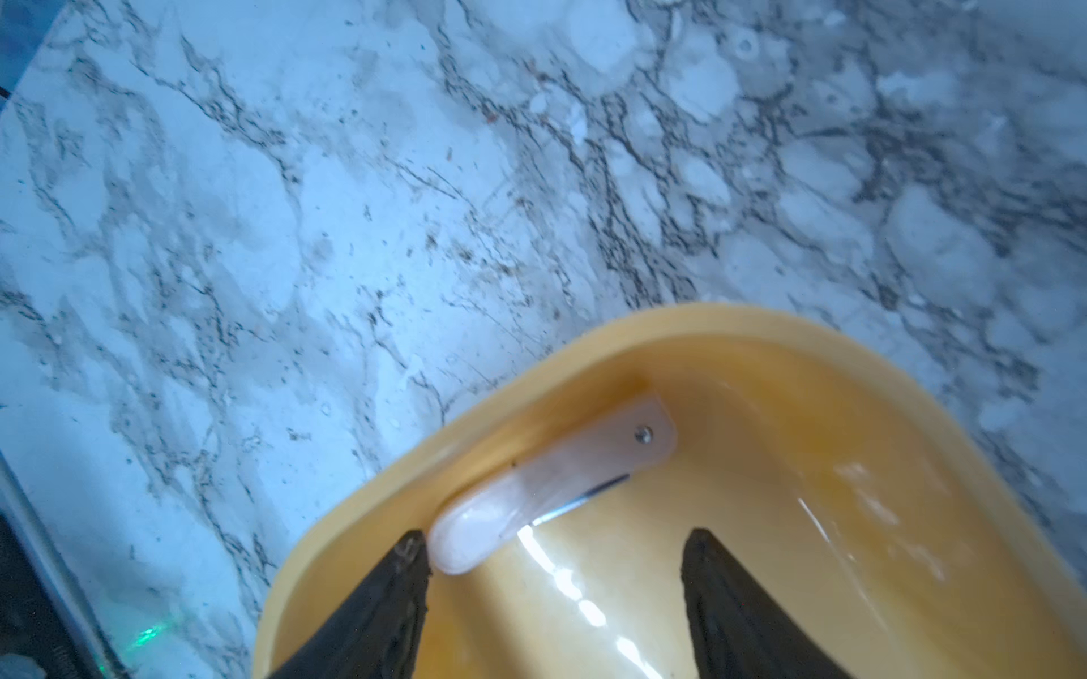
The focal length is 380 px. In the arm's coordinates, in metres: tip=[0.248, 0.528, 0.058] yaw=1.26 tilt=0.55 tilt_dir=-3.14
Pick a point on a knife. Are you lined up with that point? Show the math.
Knife: at (565, 476)
Going straight down, the gripper lands at: (567, 502)
Offset right in the picture ~ -0.001 m
Offset up in the picture ~ 0.008 m
Picture right, in the arm's axes = (cos(yaw), sin(yaw)) = (cos(1.26), sin(1.26)) = (0.306, 0.952)
Picture up, in the arm's axes = (-sin(yaw), cos(yaw)) = (-0.952, 0.306)
Move = offset right * picture right + offset up * picture up = -0.001 * (0.306, 0.952) + 0.008 * (-0.952, 0.306) = (-0.008, 0.001) m
New position = tip + move = (0.248, 0.528) + (-0.008, 0.001) = (0.240, 0.529) m
Length of the move = sqrt((-0.008)**2 + 0.001**2) = 0.008 m
Lined up (within 0.02 m)? 0.008 < 0.02, so yes
